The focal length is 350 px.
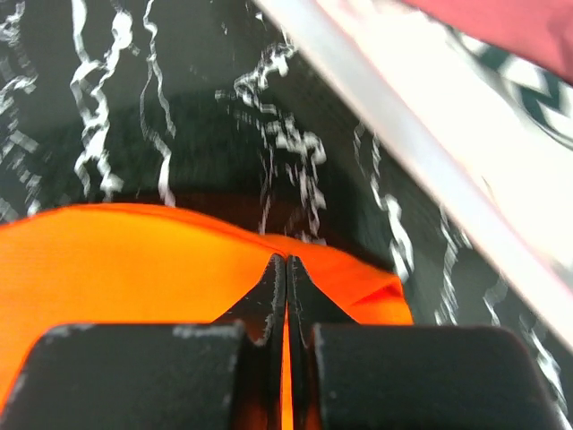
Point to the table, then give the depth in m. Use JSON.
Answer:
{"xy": [179, 107], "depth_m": 0.219}

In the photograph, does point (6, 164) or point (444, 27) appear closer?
point (444, 27)

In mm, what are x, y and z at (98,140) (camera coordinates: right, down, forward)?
(-123, -51, 224)

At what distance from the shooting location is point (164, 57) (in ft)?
0.705

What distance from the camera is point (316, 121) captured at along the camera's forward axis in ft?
0.712

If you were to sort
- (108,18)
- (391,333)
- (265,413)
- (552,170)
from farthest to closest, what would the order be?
(108,18) → (552,170) → (265,413) → (391,333)

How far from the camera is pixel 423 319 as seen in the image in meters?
0.233

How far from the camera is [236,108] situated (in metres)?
0.218

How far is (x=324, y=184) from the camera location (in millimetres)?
222

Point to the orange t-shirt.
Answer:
[134, 260]

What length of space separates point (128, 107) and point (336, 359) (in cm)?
23.1

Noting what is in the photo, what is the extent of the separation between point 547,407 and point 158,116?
23.2cm

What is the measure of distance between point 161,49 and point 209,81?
35mm

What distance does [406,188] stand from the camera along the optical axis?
0.221 metres

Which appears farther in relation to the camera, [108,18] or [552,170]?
[108,18]

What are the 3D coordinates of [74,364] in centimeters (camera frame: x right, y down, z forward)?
(-2.0, 1.4, 3.2)

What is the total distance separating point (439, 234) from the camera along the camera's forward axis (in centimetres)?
22.4

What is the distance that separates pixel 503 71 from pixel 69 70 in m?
0.247

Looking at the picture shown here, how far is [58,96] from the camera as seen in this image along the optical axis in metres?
0.220

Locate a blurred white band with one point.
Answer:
(395, 117)
